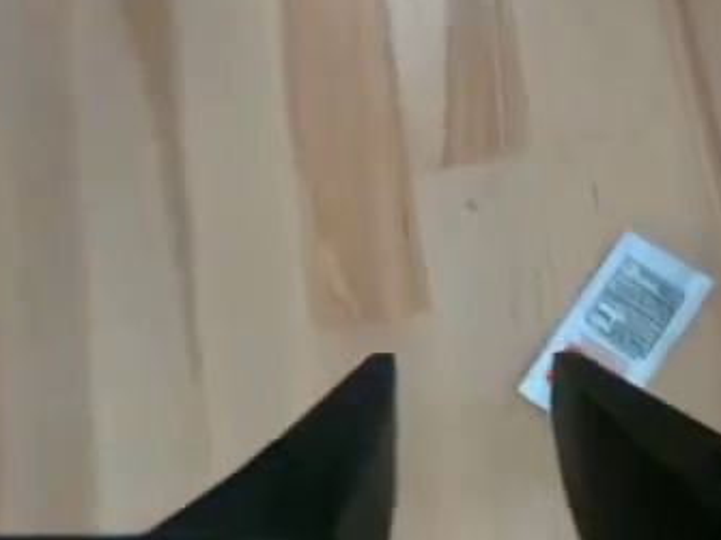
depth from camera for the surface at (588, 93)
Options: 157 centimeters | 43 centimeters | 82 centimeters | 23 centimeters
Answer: 23 centimeters
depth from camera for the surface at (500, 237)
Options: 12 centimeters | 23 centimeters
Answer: 23 centimeters
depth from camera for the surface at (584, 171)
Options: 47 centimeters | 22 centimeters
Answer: 22 centimeters
